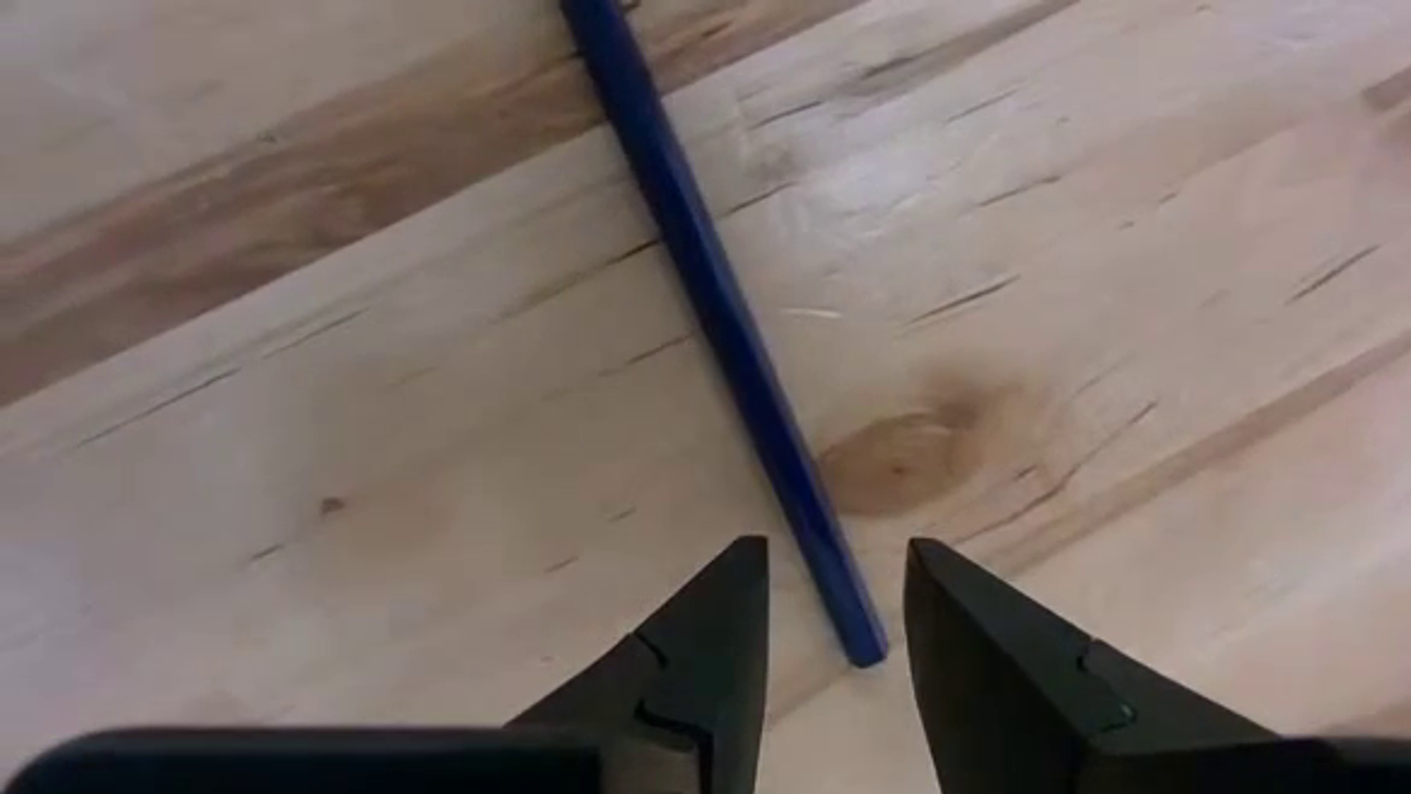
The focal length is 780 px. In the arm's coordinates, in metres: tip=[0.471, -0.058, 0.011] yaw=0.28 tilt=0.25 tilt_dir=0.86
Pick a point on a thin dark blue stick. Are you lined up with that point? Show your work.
Thin dark blue stick: at (780, 462)
Spot straight below the gripper: (817, 538)
Gap right in the picture ≈ -0.007 m
Gap up in the picture ≈ 0.012 m
Picture right, in the arm's axes = (cos(yaw), sin(yaw)) = (cos(0.28), sin(0.28)) = (0.961, 0.276)
Picture up, in the arm's axes = (-sin(yaw), cos(yaw)) = (-0.276, 0.961)
Move = gap right × picture right + gap up × picture up = -0.007 × (0.961, 0.276) + 0.012 × (-0.276, 0.961) = (-0.010, 0.010) m
New position = tip + move = (0.471, -0.058) + (-0.010, 0.010) = (0.461, -0.048) m
Distance to move = √((-0.010)² + 0.010²) = 0.014 m
Lined up (within 0.02 m)? 0.014 < 0.02, so yes
